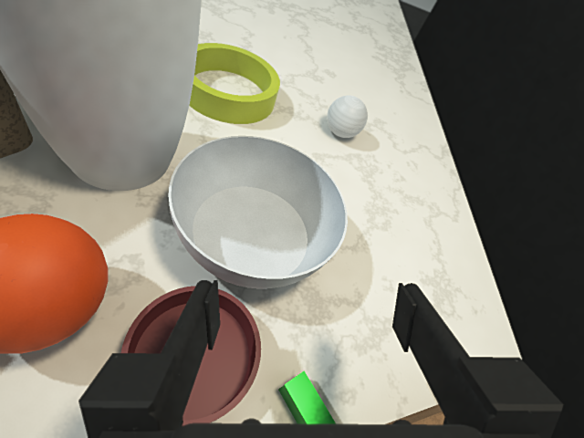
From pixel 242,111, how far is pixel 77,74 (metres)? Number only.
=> 0.16
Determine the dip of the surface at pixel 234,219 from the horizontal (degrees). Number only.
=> 0
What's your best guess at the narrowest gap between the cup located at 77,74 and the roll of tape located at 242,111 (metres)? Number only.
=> 0.04
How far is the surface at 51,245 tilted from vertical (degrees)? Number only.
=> 64
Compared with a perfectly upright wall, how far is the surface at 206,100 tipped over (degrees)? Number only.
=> 0
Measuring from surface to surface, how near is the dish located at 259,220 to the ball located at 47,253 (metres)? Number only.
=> 0.04
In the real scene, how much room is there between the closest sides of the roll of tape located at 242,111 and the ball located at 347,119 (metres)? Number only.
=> 0.05
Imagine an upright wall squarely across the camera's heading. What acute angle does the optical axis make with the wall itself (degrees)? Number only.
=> 40
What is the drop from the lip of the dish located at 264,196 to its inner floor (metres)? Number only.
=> 0.04
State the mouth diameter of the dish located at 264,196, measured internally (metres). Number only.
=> 0.11
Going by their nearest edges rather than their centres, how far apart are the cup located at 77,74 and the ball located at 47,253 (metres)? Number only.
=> 0.04
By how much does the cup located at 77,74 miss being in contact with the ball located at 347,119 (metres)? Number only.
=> 0.14
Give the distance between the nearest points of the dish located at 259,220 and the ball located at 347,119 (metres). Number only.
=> 0.09
